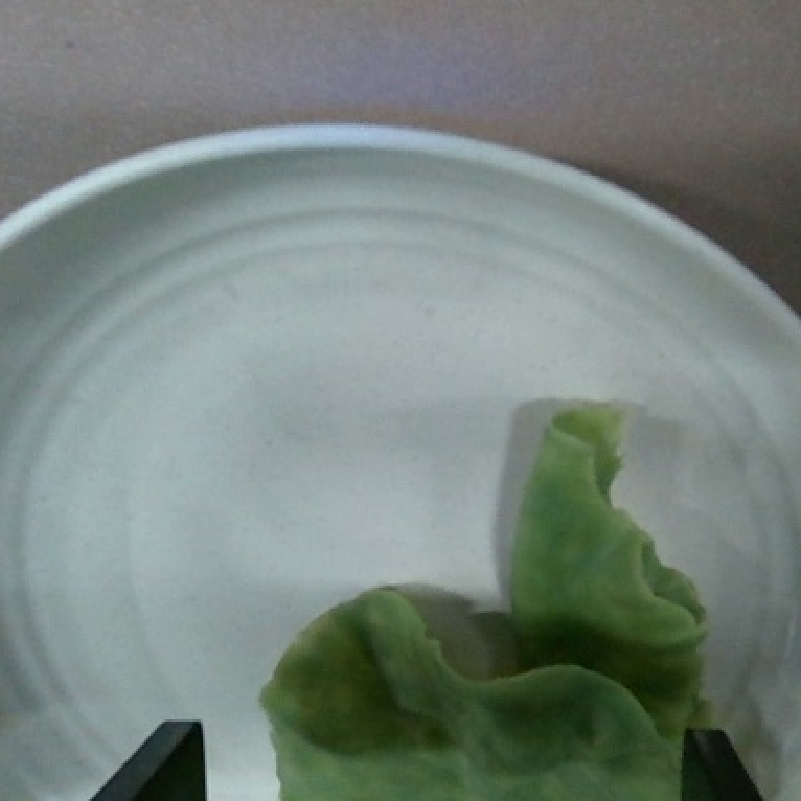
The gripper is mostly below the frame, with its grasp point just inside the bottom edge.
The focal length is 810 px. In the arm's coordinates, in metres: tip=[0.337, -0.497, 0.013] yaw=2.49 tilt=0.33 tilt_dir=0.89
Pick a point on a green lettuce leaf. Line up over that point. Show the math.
Green lettuce leaf: pixel (492, 764)
Where the gripper would land: (446, 745)
Error right in the image: about 0.009 m
Error up in the image: about -0.004 m
Image right, in the arm's axes = (cos(yaw), sin(yaw)) = (cos(2.49), sin(2.49)) = (-0.795, 0.606)
Image up, in the arm's axes = (-sin(yaw), cos(yaw)) = (-0.606, -0.795)
Move = error right * image right + error up * image up = 0.009 * (-0.795, 0.606) + (-0.004) * (-0.606, -0.795) = (-0.005, 0.009) m
New position = tip + move = (0.337, -0.497) + (-0.005, 0.009) = (0.332, -0.488) m
Length of the move = sqrt((-0.005)^2 + 0.009^2) = 0.010 m
Already lined up (within 0.02 m)? 0.010 < 0.02, so yes
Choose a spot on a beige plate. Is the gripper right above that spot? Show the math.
Beige plate: pixel (197, 431)
Where the gripper would land: (446, 745)
Error right in the image: about -0.044 m
Error up in the image: about 0.068 m
Image right, in the arm's axes = (cos(yaw), sin(yaw)) = (cos(2.49), sin(2.49)) = (-0.795, 0.606)
Image up, in the arm's axes = (-sin(yaw), cos(yaw)) = (-0.606, -0.795)
Move = error right * image right + error up * image up = -0.044 * (-0.795, 0.606) + 0.068 * (-0.606, -0.795) = (-0.006, -0.081) m
New position = tip + move = (0.337, -0.497) + (-0.006, -0.081) = (0.331, -0.578) m
Length of the move = sqrt((-0.006)^2 + (-0.081)^2) = 0.081 m
Lined up (within 0.02 m)? 0.081 >= 0.02, so no
